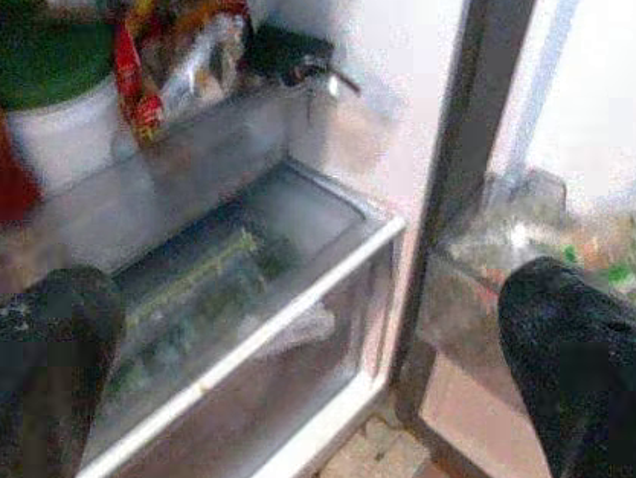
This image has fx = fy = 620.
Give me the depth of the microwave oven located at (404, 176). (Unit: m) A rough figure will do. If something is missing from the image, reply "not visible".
not visible

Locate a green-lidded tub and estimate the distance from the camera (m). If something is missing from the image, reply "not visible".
(61, 92), 0.39 meters

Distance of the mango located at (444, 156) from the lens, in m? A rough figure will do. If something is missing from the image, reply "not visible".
not visible

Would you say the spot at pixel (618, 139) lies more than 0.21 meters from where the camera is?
yes

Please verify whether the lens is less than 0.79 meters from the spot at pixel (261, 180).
yes

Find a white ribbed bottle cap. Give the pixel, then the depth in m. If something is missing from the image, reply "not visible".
not visible

